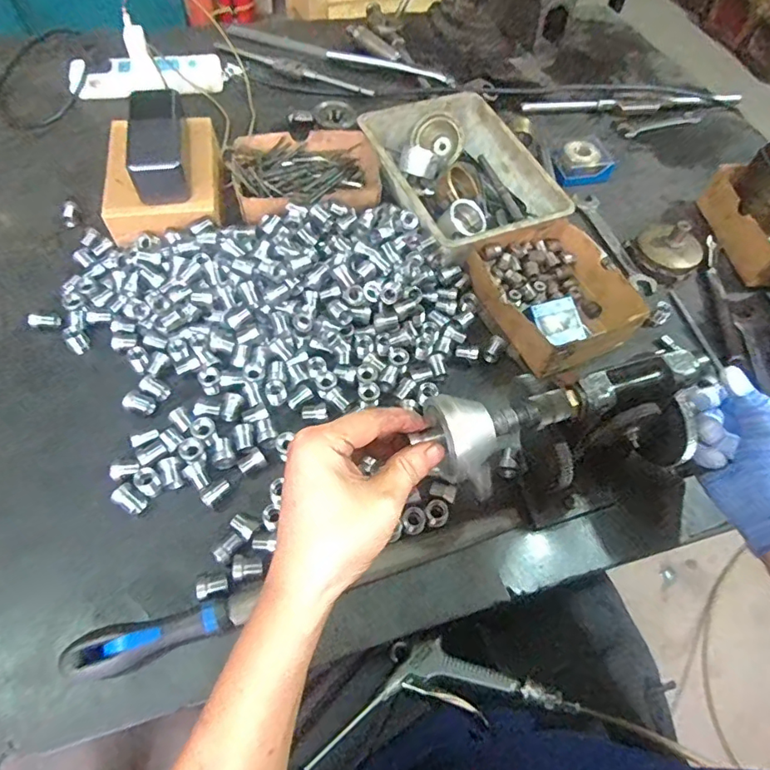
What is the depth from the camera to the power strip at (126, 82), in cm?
74.9
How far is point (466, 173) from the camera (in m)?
0.605
